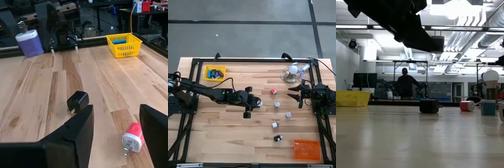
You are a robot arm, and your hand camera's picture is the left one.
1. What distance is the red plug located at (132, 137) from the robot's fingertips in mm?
130 millimetres
